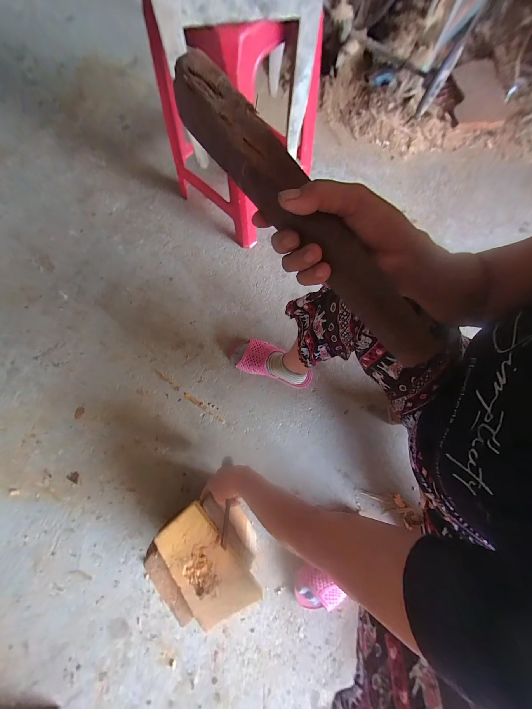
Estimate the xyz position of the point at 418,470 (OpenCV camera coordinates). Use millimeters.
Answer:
(243, 186, 376)

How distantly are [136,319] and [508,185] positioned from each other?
1.445 m

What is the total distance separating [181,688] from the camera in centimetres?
55.1

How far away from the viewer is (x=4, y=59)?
42.06 inches

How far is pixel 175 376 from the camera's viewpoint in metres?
0.721

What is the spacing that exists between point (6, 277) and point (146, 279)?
47.2cm

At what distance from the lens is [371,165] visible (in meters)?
0.933

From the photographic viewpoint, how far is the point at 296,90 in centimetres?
49.9

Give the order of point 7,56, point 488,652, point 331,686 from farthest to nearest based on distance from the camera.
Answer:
1. point 7,56
2. point 331,686
3. point 488,652

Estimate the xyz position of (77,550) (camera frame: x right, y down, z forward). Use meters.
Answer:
(-0.493, 0.513, 0.616)

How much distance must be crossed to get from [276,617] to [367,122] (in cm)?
166.8

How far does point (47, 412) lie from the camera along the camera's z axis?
685 mm

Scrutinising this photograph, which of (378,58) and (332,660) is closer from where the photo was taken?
(332,660)

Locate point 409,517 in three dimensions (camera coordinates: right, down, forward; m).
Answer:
(0.394, 0.449, 0.648)

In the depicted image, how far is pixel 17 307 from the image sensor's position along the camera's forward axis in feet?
2.535

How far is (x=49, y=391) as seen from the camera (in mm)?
700

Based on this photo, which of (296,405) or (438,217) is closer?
(296,405)

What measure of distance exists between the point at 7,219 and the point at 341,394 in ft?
4.252

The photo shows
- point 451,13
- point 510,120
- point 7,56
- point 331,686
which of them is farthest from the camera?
point 7,56

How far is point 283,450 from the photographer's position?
67.3 cm

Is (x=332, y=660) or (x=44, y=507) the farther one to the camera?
(x=44, y=507)

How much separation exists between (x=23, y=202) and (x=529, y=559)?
4.876 ft

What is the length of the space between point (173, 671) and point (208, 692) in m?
0.095
